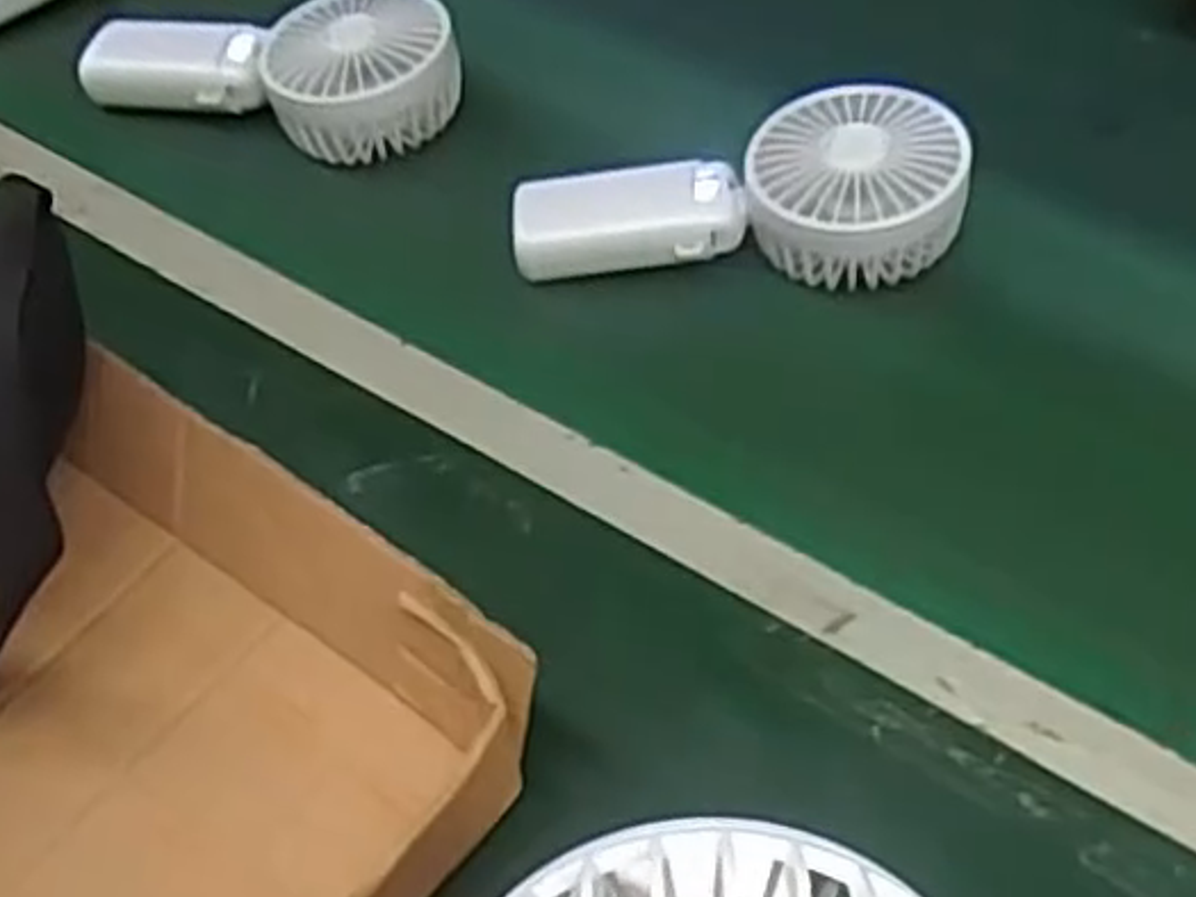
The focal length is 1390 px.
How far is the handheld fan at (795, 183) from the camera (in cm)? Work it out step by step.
Opposite edges: (515, 188), (969, 186)
Physical span ≈ 19.0 cm
Apparent span = √((969 - 515)² + (188 - 186)²) = 454 px
Depth = focal length · physical span / apparent span = 1390 · 19.0 / 454 = 58.2 cm
